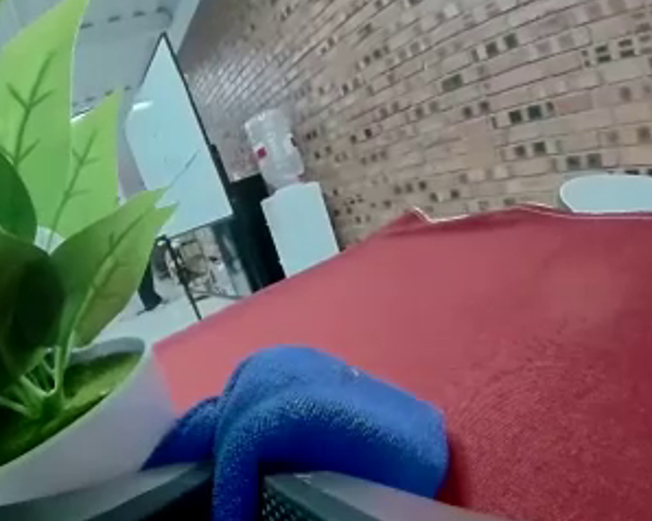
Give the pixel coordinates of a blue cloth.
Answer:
(307, 419)

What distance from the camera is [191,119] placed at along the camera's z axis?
1488mm

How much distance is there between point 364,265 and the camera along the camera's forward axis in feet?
1.360

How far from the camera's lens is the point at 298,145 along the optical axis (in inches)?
90.48

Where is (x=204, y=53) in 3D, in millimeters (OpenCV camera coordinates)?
(-1003, -1929, 2686)

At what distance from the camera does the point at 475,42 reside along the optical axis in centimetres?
121.8

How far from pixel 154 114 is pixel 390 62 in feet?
4.448

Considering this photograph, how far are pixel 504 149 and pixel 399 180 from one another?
0.576 meters

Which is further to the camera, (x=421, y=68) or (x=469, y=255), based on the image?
(x=421, y=68)

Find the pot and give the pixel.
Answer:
(55, 441)

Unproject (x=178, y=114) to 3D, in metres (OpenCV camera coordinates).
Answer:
(-0.730, -0.783, 1.561)

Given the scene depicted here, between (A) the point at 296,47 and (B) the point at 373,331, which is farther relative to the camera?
(A) the point at 296,47

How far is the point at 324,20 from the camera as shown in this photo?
1.676 meters

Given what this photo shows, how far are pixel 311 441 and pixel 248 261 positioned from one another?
2584 mm

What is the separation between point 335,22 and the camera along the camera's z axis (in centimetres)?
163.4

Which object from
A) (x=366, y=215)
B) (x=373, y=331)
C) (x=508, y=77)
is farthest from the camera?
(x=366, y=215)

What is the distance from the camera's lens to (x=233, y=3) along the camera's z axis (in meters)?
2.105

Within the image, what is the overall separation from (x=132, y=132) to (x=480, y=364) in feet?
9.043

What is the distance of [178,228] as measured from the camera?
226.6cm
